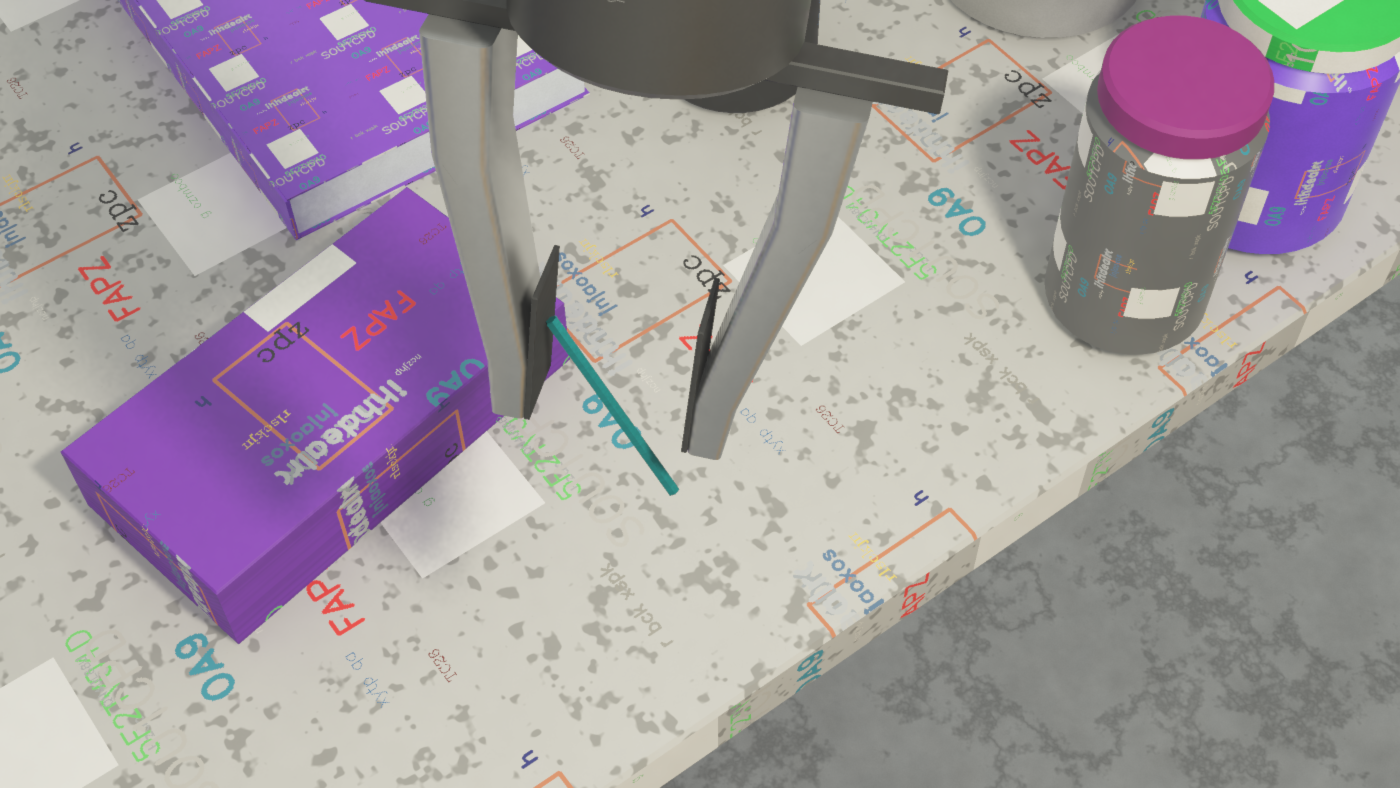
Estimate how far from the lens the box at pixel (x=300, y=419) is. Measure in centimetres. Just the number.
69.8
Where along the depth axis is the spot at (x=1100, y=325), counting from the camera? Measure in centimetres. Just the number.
74.5
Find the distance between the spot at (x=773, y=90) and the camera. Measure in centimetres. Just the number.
82.7
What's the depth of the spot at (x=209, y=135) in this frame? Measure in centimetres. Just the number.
83.3
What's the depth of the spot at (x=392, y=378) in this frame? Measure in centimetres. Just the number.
70.8
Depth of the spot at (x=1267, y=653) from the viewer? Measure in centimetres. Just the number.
162.3
